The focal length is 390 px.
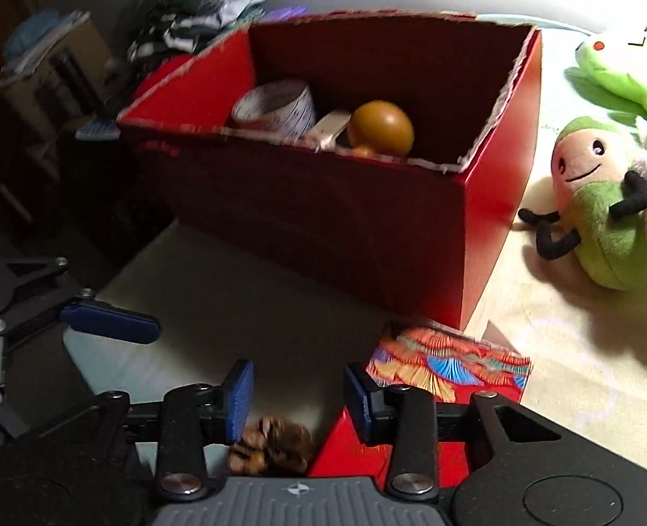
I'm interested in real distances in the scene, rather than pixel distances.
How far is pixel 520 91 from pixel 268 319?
0.222 meters

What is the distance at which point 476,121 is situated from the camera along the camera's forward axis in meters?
0.307

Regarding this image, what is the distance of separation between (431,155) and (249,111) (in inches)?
7.74

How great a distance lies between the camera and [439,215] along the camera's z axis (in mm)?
160

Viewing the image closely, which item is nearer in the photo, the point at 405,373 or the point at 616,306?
the point at 405,373

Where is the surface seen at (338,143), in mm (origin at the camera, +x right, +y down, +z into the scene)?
(14, -107, 342)

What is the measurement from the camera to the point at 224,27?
66.1 cm

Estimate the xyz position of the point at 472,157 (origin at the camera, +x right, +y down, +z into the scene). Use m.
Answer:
(0.058, -0.041, 0.141)

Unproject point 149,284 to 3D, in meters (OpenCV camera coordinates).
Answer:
(-0.158, 0.019, 0.335)

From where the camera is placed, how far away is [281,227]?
0.832 ft

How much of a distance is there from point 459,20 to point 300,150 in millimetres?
186

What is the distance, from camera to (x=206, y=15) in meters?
0.635

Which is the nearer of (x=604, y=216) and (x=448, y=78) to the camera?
(x=604, y=216)

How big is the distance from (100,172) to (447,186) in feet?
4.073

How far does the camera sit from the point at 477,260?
19.7 centimetres

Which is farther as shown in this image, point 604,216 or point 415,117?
point 415,117

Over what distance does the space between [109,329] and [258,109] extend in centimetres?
30.4

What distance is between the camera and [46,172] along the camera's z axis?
3.434 feet

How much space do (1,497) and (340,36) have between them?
0.375 metres

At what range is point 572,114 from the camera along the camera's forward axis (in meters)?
0.338

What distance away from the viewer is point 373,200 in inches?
7.02

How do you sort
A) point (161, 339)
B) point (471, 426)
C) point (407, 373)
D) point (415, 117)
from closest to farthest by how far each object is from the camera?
point (471, 426), point (407, 373), point (161, 339), point (415, 117)

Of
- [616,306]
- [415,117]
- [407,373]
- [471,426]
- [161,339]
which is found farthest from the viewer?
[415,117]
